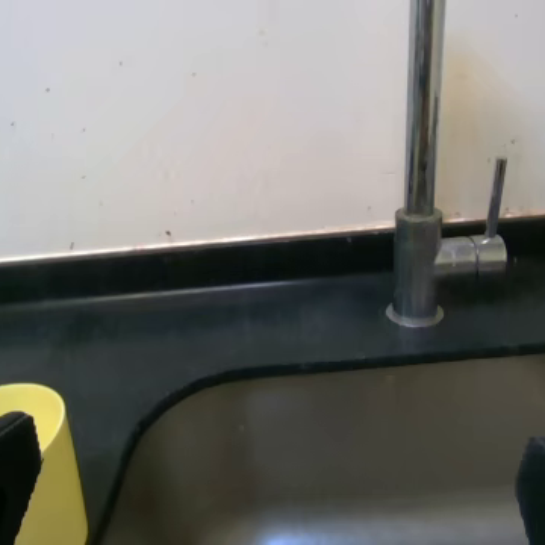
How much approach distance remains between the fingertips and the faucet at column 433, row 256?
Roughly 28.8cm.
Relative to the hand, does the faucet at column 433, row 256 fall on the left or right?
The answer is right.
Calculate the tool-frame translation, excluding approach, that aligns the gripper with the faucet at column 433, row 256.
It's 11.8cm to the right and 9.6cm down in the gripper's frame.
